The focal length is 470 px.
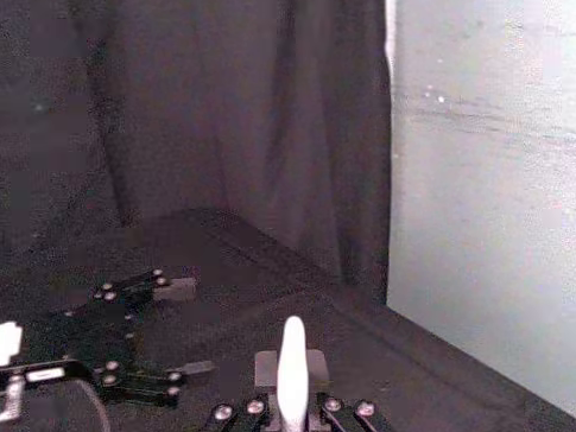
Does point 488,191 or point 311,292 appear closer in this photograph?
point 311,292

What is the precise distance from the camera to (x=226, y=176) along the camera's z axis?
84.7 cm

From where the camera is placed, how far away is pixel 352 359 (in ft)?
1.557

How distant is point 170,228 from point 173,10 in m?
0.349

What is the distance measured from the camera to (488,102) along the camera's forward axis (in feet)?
2.286

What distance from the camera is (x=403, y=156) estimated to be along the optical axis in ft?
2.796

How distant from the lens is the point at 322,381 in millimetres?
150

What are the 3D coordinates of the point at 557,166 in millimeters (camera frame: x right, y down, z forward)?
(362, -67, 648)

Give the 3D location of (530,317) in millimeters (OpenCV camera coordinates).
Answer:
(369, 154, 746)

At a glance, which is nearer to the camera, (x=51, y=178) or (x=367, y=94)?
(x=51, y=178)

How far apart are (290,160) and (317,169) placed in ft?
0.178

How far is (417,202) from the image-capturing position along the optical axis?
85.7cm

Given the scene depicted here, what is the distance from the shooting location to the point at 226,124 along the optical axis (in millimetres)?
803

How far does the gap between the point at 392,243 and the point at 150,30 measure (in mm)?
588

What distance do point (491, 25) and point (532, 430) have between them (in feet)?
1.715

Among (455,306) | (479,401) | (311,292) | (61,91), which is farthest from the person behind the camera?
(455,306)

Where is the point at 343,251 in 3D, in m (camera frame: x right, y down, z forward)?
(0.107, 0.067, 0.924)

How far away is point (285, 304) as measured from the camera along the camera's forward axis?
563mm

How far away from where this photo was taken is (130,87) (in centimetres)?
71.8

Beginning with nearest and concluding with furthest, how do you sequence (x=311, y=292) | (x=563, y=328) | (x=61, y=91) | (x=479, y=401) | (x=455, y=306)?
(x=479, y=401)
(x=311, y=292)
(x=61, y=91)
(x=563, y=328)
(x=455, y=306)

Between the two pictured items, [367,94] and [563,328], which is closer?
[563,328]

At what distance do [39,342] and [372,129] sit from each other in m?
0.639

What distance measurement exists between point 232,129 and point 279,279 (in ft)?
1.041
